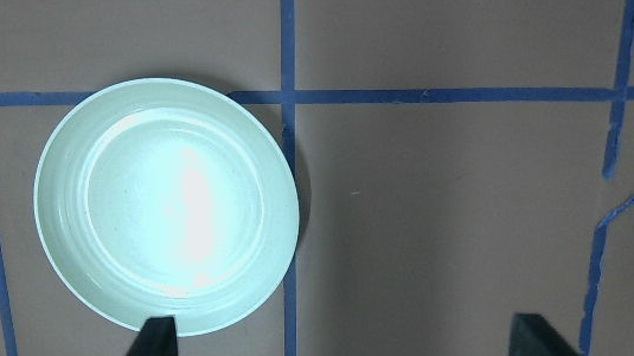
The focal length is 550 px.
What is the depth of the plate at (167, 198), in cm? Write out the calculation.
Physical size ≈ 19.6 cm
Edges: (34, 206), (298, 206)
Apparent size = 298 - 34 = 264 px
Depth = focal length * physical size / apparent size = 550 * 19.6 / 264 = 40.8 cm
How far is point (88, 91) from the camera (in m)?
0.41
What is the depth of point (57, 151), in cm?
40.5
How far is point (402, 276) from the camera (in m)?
0.44
